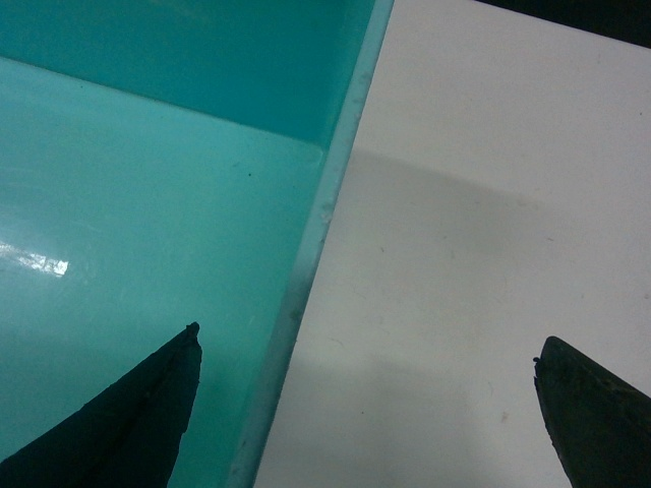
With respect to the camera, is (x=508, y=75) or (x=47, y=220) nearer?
(x=47, y=220)

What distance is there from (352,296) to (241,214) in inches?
2.28

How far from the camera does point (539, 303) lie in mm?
176

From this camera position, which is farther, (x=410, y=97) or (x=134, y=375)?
(x=410, y=97)

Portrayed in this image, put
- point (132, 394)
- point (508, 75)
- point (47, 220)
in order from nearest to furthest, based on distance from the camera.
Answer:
point (132, 394)
point (47, 220)
point (508, 75)

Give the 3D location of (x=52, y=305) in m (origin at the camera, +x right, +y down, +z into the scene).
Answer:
(-0.105, 0.019, 0.153)

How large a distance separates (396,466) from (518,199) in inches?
5.32

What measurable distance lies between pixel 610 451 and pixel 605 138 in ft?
0.662

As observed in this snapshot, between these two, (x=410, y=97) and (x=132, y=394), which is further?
(x=410, y=97)

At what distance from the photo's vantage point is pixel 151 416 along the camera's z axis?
78mm

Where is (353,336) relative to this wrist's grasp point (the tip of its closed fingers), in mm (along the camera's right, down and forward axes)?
(0, 11, 67)

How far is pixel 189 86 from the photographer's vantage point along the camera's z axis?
168 millimetres

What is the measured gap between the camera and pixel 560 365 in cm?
9.0

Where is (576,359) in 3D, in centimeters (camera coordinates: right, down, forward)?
(5.4, 2.3, 8.9)

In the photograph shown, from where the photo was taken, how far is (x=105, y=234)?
163mm

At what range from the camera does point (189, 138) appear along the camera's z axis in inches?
7.01

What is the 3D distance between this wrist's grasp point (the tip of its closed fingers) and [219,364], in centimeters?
7.3

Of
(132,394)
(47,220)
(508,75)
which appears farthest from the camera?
(508,75)

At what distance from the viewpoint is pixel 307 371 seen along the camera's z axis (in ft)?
0.512

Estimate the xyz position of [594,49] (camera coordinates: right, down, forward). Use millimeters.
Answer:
(146, -115, 224)

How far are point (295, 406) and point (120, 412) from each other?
89 millimetres

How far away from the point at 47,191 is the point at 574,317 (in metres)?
0.226

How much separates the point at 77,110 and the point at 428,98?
0.543 feet

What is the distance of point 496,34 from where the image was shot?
0.746ft

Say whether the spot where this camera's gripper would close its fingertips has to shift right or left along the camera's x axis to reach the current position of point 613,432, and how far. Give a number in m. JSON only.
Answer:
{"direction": "right", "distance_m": 0.044}

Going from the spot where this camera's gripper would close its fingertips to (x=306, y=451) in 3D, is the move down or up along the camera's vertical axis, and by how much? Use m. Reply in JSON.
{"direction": "down", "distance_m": 0.049}

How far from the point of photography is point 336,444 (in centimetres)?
15.2
